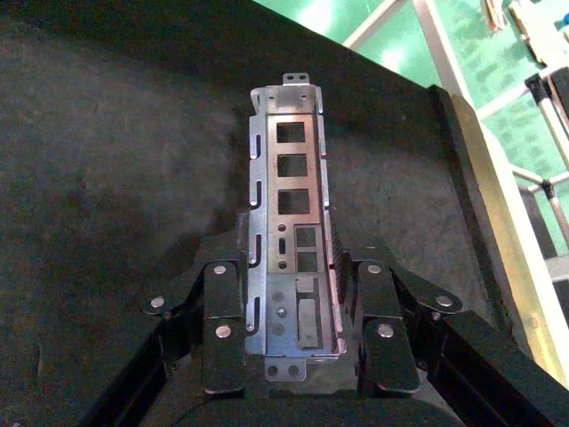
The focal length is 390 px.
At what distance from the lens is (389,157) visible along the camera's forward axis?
0.970 feet

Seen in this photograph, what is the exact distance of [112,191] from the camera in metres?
0.162

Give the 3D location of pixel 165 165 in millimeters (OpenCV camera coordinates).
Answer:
(-57, -23, 182)

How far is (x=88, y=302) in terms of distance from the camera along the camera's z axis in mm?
143

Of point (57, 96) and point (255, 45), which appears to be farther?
point (255, 45)

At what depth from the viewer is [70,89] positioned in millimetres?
165

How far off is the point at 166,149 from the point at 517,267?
0.312 meters

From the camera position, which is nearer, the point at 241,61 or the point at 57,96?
the point at 57,96

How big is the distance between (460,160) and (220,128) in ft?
0.768

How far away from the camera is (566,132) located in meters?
0.784

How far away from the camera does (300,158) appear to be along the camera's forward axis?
0.182 m

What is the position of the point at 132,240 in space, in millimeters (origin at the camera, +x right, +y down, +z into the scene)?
(-65, 12, 161)

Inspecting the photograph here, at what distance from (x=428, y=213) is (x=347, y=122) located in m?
0.096

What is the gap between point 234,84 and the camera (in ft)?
0.735

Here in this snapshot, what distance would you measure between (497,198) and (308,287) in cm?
27.8

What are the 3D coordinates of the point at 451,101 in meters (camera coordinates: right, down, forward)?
(0.158, -0.106, 0.375)

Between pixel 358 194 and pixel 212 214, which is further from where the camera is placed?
pixel 358 194

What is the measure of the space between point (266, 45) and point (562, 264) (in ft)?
1.803

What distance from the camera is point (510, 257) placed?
339 mm

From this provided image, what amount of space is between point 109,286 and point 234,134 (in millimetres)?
105

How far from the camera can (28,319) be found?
13.1 cm
